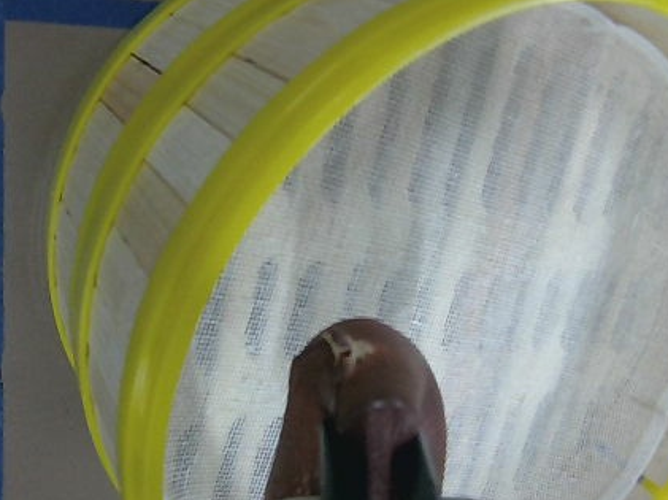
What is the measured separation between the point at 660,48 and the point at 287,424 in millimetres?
156

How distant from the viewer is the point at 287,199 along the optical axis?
19.6 cm

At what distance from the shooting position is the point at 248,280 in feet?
0.657

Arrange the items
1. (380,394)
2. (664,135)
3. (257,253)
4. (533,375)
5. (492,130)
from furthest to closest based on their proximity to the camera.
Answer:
(533,375) > (664,135) > (492,130) > (257,253) > (380,394)

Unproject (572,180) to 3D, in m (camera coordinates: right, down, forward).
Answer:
(0.079, -0.023, 0.245)

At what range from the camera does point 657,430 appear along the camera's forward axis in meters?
0.282

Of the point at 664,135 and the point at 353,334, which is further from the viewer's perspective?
the point at 664,135

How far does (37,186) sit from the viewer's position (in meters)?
0.249

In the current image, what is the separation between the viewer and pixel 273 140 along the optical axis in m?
0.150

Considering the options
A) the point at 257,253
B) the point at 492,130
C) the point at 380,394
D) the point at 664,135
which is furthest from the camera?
the point at 664,135

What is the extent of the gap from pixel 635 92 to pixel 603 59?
2.0 centimetres

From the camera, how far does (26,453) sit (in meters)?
0.286

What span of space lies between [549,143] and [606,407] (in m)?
0.118

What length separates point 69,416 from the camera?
0.947 feet

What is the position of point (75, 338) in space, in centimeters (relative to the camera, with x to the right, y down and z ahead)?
(-7.3, 2.5, 20.9)

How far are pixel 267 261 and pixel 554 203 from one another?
0.103 metres

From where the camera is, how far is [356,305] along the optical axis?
22.2cm

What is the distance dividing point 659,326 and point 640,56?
11.2 cm

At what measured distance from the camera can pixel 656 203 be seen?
266 millimetres

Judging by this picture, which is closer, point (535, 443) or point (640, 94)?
point (640, 94)

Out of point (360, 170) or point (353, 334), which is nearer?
point (353, 334)

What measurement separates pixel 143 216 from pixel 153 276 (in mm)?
21

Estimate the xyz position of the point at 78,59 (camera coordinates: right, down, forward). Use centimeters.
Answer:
(-8.5, -6.3, 23.9)
